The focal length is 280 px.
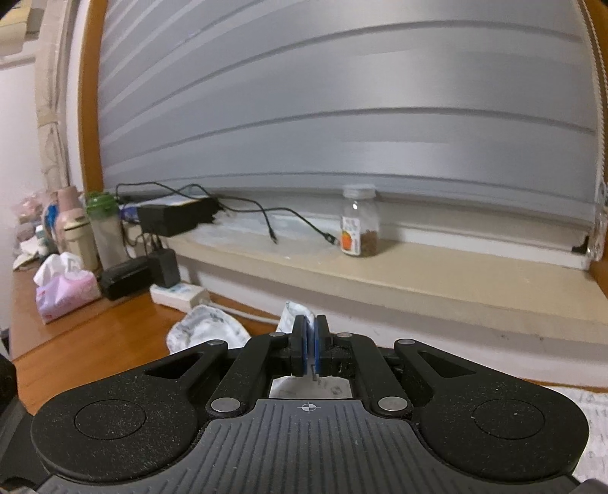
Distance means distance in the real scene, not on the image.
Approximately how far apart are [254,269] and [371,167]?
0.202m

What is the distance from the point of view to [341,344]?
0.096 m

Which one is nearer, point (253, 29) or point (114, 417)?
point (114, 417)

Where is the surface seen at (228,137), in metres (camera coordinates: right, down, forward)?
(-0.142, -0.201, 0.472)

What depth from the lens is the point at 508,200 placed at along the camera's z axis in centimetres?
26.7

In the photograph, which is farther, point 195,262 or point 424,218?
point 195,262

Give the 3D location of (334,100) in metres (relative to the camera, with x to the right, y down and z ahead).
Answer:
(0.035, -0.201, 0.349)

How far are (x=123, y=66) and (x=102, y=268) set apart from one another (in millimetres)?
620

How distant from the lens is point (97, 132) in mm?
823

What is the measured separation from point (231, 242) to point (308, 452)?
0.397m

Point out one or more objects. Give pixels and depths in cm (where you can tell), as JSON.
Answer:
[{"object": "wooden tabletop", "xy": [95, 342], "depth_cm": 35.6}, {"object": "clear jar", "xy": [359, 220]}, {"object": "black box", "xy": [173, 219], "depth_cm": 49.2}, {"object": "white patterned garment", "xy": [207, 330]}]

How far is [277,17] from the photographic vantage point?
0.336 meters

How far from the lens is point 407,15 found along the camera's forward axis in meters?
0.249

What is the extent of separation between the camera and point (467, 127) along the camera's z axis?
0.272m

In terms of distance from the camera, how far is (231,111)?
0.449 m

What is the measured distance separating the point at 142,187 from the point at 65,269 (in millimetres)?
326

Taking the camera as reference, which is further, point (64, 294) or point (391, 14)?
point (64, 294)

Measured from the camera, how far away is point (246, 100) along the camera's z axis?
0.425 meters
